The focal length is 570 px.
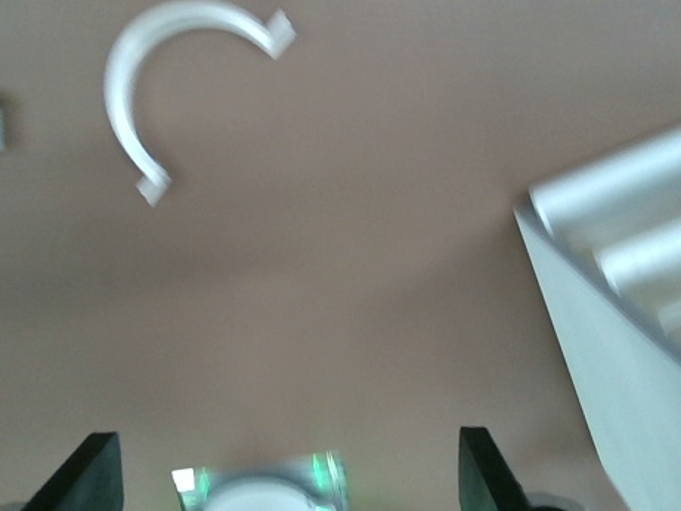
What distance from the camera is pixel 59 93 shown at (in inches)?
19.15

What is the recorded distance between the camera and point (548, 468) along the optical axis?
71.1cm

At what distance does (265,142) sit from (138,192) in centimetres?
12.8

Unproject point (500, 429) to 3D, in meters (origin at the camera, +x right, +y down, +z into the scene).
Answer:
(0.185, 0.201, 0.678)

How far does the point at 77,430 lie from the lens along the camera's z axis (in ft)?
2.071

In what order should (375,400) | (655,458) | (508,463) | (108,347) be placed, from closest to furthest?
(655,458) < (108,347) < (375,400) < (508,463)

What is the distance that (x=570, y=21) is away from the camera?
496 mm

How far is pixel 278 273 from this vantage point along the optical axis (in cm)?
57.4

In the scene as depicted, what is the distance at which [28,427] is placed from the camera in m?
0.624

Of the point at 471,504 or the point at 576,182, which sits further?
the point at 576,182

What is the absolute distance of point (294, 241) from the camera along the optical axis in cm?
56.1

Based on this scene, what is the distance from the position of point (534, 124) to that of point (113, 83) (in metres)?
0.381

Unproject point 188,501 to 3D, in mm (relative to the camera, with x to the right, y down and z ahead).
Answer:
(-180, 289, 684)

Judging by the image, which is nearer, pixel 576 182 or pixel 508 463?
pixel 576 182

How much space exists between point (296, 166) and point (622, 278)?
288 millimetres

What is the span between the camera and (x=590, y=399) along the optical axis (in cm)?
60.1

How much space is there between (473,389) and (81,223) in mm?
448

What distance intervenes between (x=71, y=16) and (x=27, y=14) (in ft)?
0.119

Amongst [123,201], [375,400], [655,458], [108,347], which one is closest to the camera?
[655,458]

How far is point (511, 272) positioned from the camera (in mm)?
594

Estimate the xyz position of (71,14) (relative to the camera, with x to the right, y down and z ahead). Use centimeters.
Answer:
(-22.5, -20.2, 46.1)

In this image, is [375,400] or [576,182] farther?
[375,400]

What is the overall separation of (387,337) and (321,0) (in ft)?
1.117
